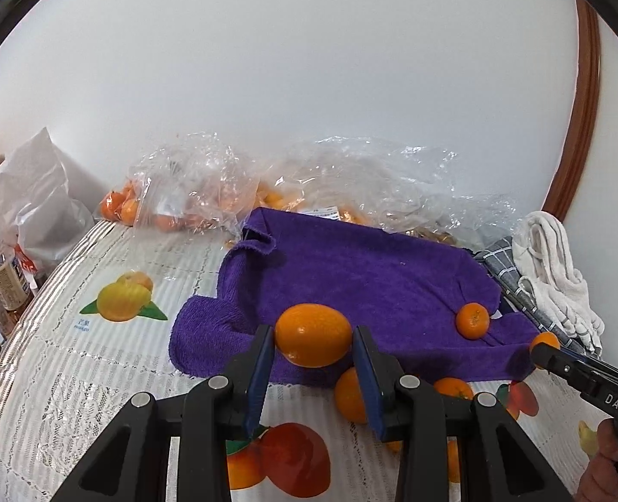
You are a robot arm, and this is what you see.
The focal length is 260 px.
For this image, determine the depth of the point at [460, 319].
0.243 meters
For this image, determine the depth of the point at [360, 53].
0.317 meters
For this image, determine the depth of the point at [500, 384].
0.191 meters
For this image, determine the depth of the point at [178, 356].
0.153 meters
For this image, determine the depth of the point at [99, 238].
0.252 meters
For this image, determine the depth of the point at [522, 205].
0.490 meters
